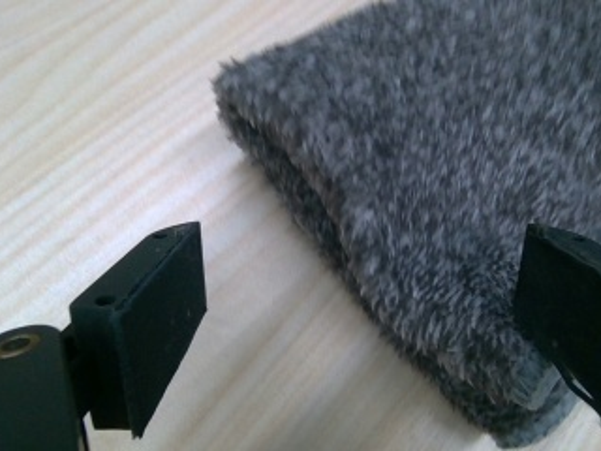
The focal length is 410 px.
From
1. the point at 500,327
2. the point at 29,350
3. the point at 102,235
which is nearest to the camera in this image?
the point at 29,350

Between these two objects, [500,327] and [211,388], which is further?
[211,388]

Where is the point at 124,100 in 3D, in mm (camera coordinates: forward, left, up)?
(160, 67, 48)

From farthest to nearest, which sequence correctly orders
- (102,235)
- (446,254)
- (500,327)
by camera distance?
(102,235)
(446,254)
(500,327)

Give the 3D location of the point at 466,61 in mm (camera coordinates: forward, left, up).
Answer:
(131, -55, 54)

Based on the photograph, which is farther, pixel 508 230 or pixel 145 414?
pixel 508 230

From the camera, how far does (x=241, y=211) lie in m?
0.144

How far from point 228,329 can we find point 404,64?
0.099 metres

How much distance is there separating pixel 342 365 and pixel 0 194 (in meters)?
0.127

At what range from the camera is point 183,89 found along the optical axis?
163 mm

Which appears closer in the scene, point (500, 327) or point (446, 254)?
point (500, 327)

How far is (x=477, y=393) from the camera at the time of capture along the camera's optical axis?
113mm

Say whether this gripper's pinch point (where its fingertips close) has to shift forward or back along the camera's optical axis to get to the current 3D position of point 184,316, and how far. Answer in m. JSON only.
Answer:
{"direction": "back", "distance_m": 0.025}

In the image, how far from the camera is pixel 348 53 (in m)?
0.121

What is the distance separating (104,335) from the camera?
65 mm

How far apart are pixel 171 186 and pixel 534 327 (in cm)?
11.9

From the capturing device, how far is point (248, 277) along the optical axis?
5.32 inches

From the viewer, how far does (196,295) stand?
93 mm

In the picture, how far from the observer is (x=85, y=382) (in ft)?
0.218

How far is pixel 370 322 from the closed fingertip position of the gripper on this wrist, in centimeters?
3.0

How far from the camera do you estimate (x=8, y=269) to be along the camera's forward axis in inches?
5.24

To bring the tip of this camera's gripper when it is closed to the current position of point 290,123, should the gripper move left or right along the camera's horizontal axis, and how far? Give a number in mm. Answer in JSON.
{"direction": "left", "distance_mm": 19}

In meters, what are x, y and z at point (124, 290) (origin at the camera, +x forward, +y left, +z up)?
(0.069, 0.029, -0.011)

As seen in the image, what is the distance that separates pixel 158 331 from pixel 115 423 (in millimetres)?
16

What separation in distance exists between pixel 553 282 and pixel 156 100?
0.147 meters

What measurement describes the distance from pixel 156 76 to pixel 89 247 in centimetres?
7.3

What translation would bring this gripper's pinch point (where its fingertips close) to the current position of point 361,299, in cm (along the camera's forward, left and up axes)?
(1.9, -0.3, -1.6)
